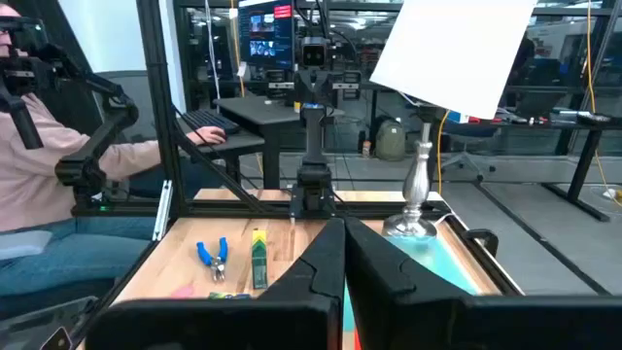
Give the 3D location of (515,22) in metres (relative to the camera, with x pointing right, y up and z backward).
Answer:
(0.308, 0.237, -0.481)

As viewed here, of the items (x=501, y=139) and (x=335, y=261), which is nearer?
(x=335, y=261)

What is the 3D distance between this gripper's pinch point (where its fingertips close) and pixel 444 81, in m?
0.486

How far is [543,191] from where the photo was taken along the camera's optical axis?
9.278ft

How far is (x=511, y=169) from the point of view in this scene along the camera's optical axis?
3.260 meters

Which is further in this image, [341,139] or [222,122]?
[341,139]

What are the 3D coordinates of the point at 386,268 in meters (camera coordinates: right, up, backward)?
(0.015, -0.020, -0.068)

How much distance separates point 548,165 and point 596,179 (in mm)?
429

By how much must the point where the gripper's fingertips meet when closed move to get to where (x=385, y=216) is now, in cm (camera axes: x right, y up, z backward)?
(17.5, -8.8, -73.8)

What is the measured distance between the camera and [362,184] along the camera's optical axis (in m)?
2.969

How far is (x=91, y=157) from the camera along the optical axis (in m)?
0.783

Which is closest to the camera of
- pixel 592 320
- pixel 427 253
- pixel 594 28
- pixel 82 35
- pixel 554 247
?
pixel 592 320

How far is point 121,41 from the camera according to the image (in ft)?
8.323

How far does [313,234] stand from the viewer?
2.539 feet

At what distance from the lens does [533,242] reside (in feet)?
6.746

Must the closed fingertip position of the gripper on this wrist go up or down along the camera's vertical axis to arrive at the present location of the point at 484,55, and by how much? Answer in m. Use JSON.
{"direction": "up", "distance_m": 0.209}

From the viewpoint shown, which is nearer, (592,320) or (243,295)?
(592,320)

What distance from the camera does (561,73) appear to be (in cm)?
327.2

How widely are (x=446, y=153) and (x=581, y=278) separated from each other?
1890 mm

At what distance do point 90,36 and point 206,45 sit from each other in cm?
127.6

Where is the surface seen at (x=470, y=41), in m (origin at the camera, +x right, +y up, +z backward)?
(0.251, 0.220, -0.507)

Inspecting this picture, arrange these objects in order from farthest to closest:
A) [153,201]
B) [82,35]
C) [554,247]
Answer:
1. [82,35]
2. [554,247]
3. [153,201]

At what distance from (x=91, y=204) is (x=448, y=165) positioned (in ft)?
10.496

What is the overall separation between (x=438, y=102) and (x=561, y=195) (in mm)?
2954

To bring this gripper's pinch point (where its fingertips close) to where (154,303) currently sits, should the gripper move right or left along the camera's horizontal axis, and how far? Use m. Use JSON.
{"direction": "left", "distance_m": 0.028}

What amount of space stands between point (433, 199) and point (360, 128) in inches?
114.20

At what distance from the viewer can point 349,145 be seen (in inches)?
150.82
